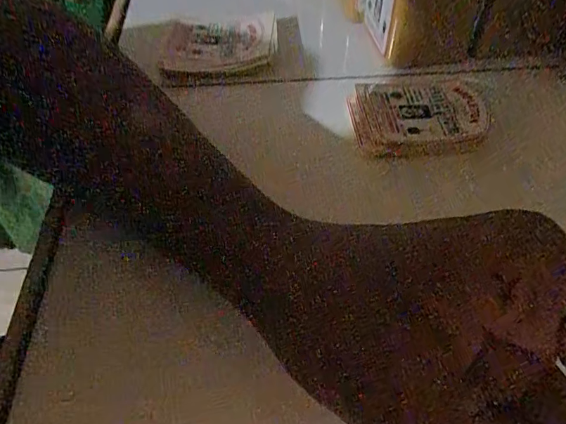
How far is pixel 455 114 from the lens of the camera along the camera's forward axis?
0.267 metres

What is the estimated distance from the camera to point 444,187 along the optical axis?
281 millimetres

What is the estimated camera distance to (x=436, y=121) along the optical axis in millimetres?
265

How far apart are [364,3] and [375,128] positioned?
4.79 inches

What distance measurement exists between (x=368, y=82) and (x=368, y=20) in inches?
2.30

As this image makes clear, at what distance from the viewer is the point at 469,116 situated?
0.866 feet

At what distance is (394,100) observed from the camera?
274mm

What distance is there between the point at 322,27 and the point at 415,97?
12.6 cm

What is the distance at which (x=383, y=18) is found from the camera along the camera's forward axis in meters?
0.295

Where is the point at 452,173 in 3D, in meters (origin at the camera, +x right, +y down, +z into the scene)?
(0.104, -0.024, 0.273)

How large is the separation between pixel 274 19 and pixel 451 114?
0.473 ft

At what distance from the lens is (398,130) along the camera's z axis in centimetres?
26.2

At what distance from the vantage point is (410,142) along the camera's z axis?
26.1cm

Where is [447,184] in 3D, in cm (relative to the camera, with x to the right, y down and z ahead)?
(10.3, -1.7, 27.9)

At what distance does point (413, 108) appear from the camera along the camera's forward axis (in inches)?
10.74

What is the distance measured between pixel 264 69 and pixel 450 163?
14.5 centimetres

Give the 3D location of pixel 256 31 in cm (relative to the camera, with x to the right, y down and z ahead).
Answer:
(-1.9, -12.8, 31.4)

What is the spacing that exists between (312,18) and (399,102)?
0.390 ft
